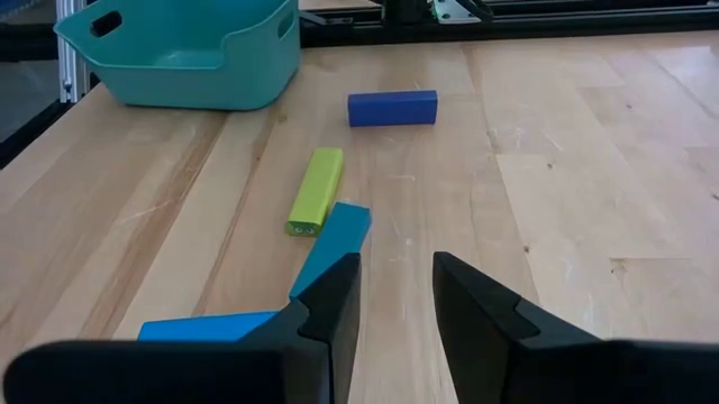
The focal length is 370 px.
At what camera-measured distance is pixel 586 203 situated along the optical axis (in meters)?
0.24

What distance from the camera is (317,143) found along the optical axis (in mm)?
311

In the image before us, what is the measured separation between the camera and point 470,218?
24.2cm

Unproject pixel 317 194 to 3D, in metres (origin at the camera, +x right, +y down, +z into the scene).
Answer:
(-0.030, -0.007, 0.249)

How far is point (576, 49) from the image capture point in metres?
0.40

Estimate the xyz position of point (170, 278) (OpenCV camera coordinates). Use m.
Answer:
(-0.118, 0.046, 0.225)

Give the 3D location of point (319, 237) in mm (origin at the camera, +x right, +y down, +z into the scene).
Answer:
(-25, 20, 222)

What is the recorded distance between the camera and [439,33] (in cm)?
42.8

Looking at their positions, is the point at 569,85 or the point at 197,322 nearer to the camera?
the point at 197,322

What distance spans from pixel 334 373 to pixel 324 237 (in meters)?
0.16

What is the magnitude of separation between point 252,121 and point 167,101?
0.283 feet

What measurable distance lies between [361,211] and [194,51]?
0.35 m

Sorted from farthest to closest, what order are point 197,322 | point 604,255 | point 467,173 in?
1. point 467,173
2. point 604,255
3. point 197,322

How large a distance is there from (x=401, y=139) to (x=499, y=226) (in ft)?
0.37

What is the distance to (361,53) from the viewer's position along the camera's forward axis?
1.401ft

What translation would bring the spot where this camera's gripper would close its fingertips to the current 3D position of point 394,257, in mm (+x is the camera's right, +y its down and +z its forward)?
(10, 14, 115)

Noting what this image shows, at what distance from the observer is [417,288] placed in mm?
209

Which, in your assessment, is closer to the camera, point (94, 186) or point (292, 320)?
point (292, 320)

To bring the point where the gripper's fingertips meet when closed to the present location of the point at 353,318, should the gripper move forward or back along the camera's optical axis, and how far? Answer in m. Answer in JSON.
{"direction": "back", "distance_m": 0.023}

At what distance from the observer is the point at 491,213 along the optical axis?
0.24 meters

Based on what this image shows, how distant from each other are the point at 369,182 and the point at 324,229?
6.3 centimetres

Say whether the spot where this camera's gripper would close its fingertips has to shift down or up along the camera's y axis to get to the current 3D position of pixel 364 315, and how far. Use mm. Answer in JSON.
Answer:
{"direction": "down", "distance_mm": 42}

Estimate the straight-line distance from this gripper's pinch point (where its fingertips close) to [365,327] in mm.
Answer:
98

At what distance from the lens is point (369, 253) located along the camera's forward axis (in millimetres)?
228

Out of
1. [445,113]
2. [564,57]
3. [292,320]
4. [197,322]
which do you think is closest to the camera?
[292,320]

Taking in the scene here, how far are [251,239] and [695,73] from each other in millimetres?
431

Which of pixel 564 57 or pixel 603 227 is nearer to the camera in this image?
pixel 603 227
